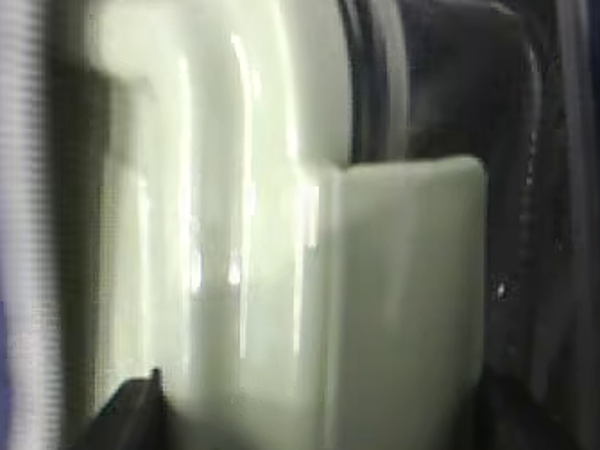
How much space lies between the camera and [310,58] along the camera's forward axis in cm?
9.1

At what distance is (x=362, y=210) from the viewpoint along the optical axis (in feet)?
0.30

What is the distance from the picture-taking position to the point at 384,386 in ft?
0.31

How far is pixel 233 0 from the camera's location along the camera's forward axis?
0.318ft

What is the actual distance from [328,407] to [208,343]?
0.02 metres

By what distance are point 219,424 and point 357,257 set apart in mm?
26

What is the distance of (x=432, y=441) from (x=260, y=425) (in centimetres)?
1.9

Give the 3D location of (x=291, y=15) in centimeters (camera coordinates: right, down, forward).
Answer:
(-0.1, -2.2, 9.2)

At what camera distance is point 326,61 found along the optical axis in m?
0.09

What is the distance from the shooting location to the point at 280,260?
93 millimetres

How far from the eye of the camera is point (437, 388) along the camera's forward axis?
9.7cm

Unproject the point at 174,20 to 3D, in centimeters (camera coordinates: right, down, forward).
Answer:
(-1.4, -2.3, 10.0)

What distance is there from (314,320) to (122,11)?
4.7 centimetres

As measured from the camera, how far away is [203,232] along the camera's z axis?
3.91 inches

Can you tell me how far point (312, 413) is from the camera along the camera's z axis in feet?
0.30

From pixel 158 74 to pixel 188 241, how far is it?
2.0 centimetres

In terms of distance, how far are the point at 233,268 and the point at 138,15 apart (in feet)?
0.11

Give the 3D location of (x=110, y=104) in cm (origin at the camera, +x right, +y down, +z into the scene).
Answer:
(-2.6, -1.6, 12.1)
